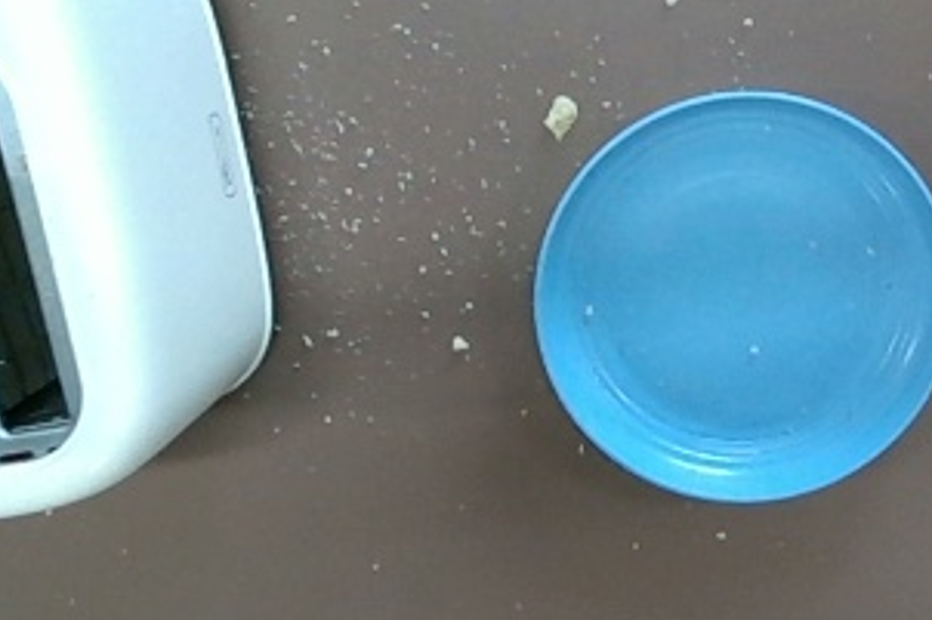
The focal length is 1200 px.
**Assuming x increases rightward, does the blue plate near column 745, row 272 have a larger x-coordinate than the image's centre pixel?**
yes

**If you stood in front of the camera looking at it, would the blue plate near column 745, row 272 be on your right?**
no

